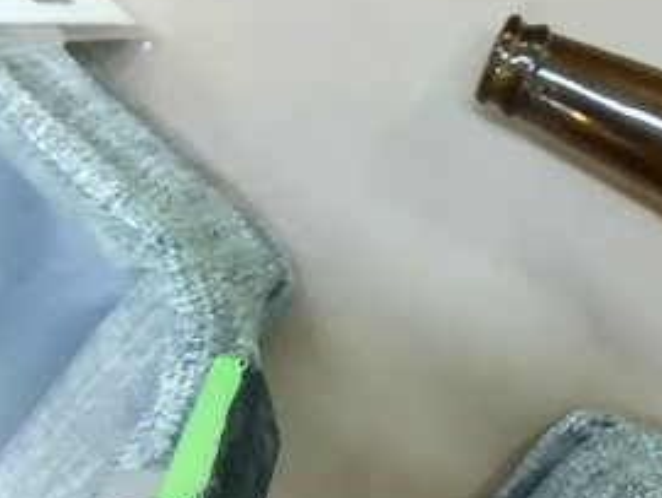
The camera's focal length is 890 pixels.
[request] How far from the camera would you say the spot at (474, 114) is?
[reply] 0.254 m
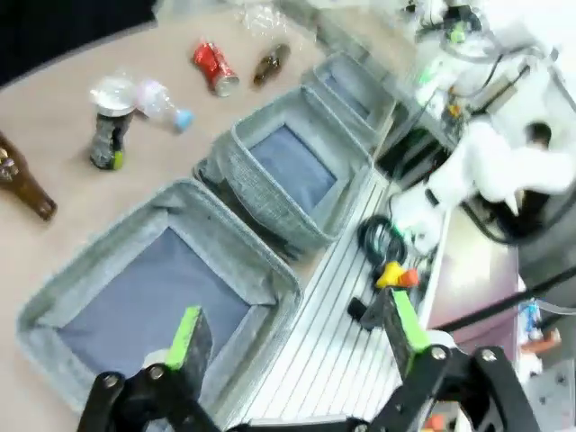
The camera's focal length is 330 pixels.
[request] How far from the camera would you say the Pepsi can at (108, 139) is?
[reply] 0.365 m
